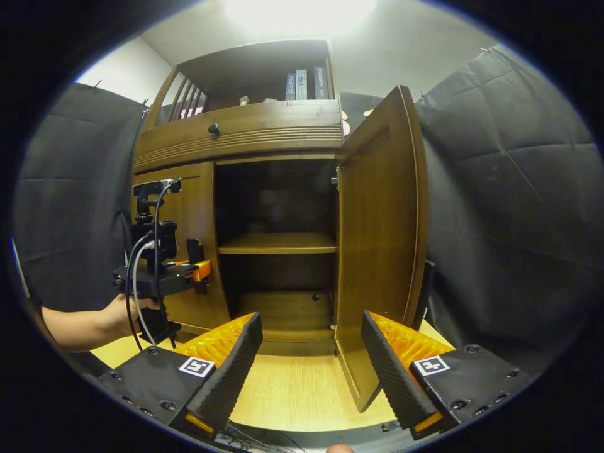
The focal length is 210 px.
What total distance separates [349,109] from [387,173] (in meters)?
1.216

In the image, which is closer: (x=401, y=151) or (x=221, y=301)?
(x=401, y=151)

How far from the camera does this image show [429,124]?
0.860 m

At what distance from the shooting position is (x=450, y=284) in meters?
0.730

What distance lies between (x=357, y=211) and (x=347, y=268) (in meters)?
0.124

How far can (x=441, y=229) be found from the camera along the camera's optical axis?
824mm

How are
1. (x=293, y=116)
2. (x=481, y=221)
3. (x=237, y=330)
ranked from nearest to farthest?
(x=237, y=330), (x=293, y=116), (x=481, y=221)

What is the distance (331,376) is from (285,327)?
0.218m

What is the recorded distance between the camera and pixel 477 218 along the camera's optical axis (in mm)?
607

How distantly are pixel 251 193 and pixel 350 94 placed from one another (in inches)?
42.14

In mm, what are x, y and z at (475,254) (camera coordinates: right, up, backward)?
(731, -129, -612)

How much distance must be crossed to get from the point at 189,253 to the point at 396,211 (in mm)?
418

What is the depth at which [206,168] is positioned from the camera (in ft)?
1.334

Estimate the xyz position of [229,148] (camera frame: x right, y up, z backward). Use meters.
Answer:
(-0.162, 0.197, -0.401)

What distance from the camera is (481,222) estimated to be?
58.6cm

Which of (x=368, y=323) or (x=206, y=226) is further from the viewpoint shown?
(x=206, y=226)

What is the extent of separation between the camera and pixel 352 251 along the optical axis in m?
0.313

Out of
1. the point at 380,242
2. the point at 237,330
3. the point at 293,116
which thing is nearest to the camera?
the point at 237,330

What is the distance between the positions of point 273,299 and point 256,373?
1.172 feet

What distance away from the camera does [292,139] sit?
0.398 metres

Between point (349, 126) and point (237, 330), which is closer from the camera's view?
point (237, 330)

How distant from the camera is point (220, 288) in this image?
0.433m

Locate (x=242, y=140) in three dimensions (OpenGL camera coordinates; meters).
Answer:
(-0.134, 0.217, -0.400)
